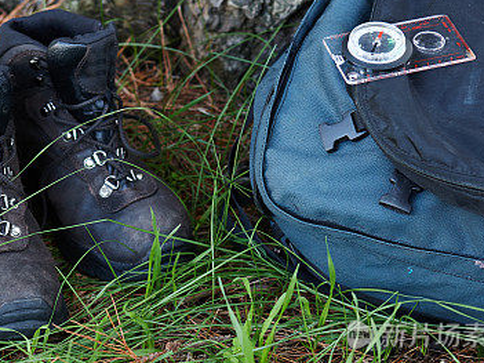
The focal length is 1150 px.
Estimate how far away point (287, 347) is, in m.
0.95
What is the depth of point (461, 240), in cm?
90.8
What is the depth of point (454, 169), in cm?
87.9
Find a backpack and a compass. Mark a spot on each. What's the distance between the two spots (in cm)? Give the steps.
Backpack: pixel (428, 134), depth ~ 89.5 cm
Compass: pixel (377, 46), depth ~ 94.8 cm
Gap in the image plane ~ 8.8 cm
Depth gap = 94.8 - 89.5 = 5.3 cm
Total distance = sqrt(gap in the image plane**2 + depth gap**2) = sqrt(8.8**2 + 5.3**2) = 10.3 cm
